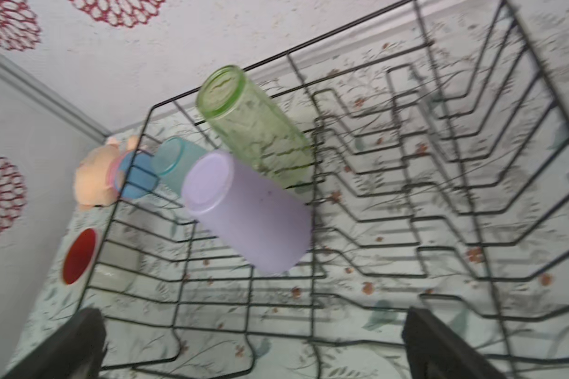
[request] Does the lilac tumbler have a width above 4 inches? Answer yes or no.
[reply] no
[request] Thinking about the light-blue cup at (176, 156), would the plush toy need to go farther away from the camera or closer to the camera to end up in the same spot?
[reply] closer
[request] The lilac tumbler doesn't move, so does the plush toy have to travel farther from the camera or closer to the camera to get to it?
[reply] closer
